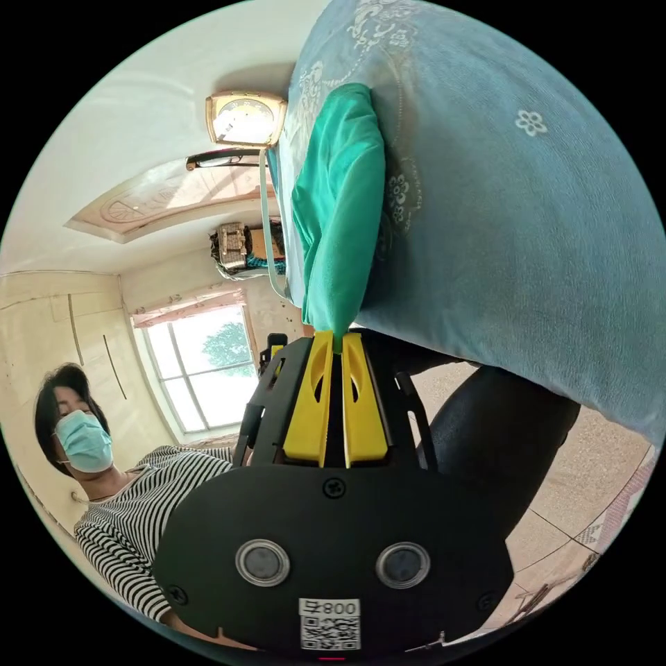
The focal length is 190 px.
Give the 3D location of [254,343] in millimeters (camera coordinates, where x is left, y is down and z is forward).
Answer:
(1240, 64, 3004)

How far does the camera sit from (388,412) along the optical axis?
72 millimetres

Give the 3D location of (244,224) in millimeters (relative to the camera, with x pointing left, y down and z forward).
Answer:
(1045, -1373, 1961)

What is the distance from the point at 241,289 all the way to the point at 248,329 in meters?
0.636

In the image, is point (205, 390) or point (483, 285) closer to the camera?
point (483, 285)

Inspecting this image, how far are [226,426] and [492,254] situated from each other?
14.357ft

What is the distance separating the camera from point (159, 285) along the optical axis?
2230mm

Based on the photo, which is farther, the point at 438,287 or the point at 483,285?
the point at 438,287

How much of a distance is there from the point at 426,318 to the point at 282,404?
5.90 inches

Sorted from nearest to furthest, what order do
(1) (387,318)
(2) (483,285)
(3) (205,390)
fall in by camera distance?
(2) (483,285) < (1) (387,318) < (3) (205,390)

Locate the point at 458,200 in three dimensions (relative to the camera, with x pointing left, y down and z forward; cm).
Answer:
(-9.2, -10.0, 10.1)

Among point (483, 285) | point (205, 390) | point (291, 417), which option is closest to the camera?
point (291, 417)

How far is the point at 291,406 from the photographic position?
74 millimetres

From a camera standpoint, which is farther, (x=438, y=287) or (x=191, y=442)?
(x=191, y=442)

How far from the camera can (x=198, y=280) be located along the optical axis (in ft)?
8.001

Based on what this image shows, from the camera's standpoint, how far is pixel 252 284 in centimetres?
271.9

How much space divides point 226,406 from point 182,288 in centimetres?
227.9

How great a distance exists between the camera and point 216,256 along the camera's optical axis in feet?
6.322

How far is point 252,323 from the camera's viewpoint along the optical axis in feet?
9.504

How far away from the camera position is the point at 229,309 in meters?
2.850

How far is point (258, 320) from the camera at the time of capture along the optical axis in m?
2.916

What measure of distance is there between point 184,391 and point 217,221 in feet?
9.988

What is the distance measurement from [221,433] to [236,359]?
5.115 feet
